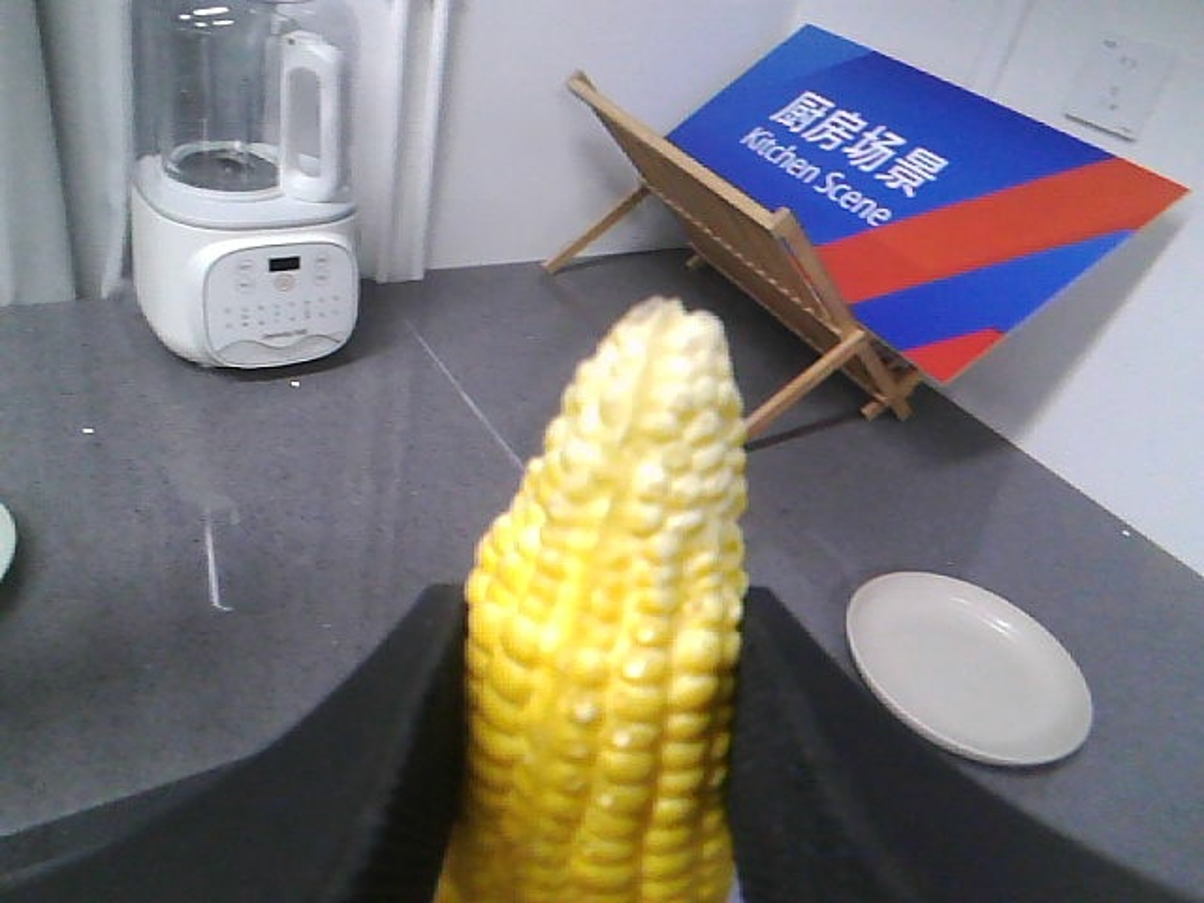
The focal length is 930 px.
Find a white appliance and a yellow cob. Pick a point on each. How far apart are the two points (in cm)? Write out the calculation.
White appliance: at (245, 211), depth ≈ 86.8 cm
Yellow cob: at (608, 582), depth ≈ 10.5 cm
Gap across the image ≈ 39.5 cm
Depth gap = 86.8 - 10.5 = 76.3 cm
Straight-line distance = sqrt(gap across the image^2 + depth gap^2) = sqrt(39.5^2 + 76.3^2) = 85.9 cm
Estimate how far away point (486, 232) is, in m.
1.232
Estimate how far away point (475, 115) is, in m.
1.133
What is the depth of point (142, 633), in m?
0.663
